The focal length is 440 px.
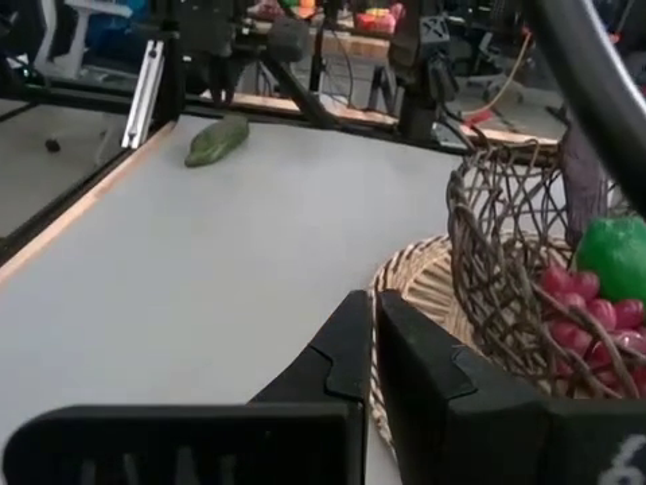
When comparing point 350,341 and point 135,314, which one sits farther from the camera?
point 135,314

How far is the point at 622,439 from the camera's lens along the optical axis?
0.034m

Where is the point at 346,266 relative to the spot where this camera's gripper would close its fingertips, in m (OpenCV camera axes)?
(0.006, 0.003, 0.271)

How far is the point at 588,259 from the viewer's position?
0.299 metres

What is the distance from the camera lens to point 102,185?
453 millimetres

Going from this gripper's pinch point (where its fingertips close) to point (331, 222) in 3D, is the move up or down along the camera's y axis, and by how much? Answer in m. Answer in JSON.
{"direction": "up", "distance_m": 0.037}

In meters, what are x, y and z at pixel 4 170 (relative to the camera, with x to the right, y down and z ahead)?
(-1.527, -0.346, 2.131)

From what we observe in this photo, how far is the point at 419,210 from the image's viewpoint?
0.479 meters

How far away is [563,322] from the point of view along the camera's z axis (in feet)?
0.629

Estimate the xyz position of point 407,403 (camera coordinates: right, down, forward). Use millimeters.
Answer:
(15, 28, 76)

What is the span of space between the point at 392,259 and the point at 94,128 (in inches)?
109.31

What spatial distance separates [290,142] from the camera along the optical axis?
0.601 metres

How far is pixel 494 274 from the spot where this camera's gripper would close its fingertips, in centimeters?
13.4

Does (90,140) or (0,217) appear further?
(90,140)

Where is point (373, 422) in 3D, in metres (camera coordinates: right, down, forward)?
(0.030, 0.104, 0.253)

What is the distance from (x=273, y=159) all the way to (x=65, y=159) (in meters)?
2.174

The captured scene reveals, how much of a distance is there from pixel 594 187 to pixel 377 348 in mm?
332

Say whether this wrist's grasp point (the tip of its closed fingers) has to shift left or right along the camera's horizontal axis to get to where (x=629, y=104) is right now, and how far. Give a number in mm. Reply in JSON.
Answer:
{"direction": "right", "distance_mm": 22}

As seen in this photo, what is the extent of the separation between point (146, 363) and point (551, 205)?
1.161 ft

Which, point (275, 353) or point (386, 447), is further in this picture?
point (275, 353)

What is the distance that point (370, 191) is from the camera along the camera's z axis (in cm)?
50.4

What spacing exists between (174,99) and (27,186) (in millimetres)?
1828

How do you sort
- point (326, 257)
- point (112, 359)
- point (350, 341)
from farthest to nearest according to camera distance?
1. point (326, 257)
2. point (112, 359)
3. point (350, 341)

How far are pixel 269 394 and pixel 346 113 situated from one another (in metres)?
0.686

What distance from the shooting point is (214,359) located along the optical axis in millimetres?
282

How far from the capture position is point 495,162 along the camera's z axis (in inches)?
13.88

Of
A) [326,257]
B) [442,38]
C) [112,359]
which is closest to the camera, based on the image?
[112,359]
